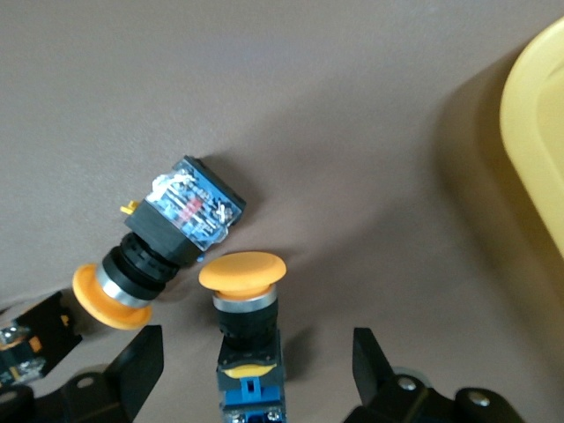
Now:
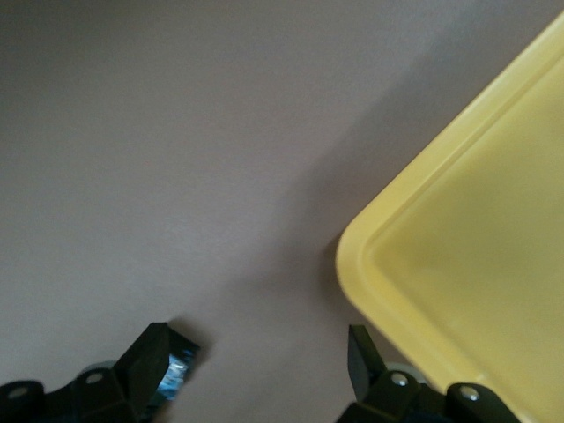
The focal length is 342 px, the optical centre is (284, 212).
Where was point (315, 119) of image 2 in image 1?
out of view
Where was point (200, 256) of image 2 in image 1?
[274, 66]
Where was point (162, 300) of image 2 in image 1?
[203, 122]
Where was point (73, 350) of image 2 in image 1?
[49, 176]
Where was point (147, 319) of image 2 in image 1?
[174, 148]
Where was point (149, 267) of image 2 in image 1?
[191, 67]
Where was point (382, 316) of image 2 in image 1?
[545, 180]
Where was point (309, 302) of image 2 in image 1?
[415, 163]
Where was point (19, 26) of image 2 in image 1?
out of view
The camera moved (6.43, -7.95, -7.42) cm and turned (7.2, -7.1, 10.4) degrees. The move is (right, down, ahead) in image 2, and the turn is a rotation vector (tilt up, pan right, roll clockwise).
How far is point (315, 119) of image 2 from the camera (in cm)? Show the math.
Same point in image 1: out of view, so can't triangulate
Depth by eye ≈ 23.1 cm
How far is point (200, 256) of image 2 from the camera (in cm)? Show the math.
Same point in image 1: (274, 66)
Lens distortion: small
Without the rotation = (274, 66) rotated by (-7.2, 7.1, -10.4) degrees = (294, 115)
Shift in y = 115 - 256 = -141 px
Pixels from centre = 115 - 212 = -97 px
Depth = (focal length * move down - pixels from centre * move ahead) / shift = (342 * (-7.95) - (-97) * (-7.42)) / (-141) = (-2718.9 - 719.74) / (-141) = -3438.64 / (-141) = 24.4 cm
